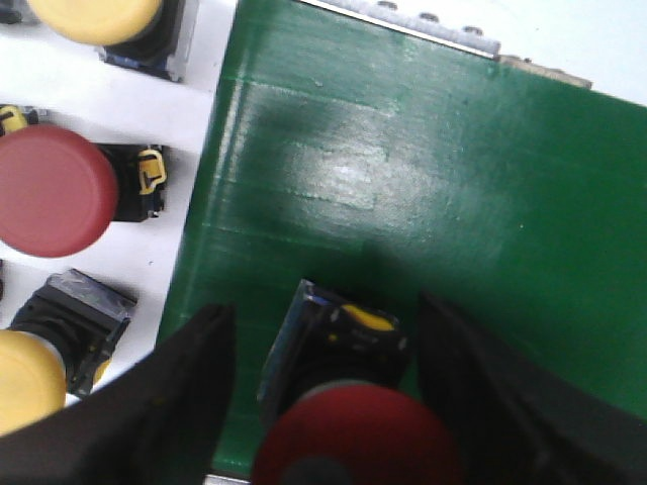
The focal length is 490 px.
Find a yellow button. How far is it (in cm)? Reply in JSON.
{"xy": [97, 22], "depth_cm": 13.7}
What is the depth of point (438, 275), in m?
0.16
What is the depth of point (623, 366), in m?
0.17
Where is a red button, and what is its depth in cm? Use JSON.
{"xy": [59, 191], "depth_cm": 14.1}
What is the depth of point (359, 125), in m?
0.15
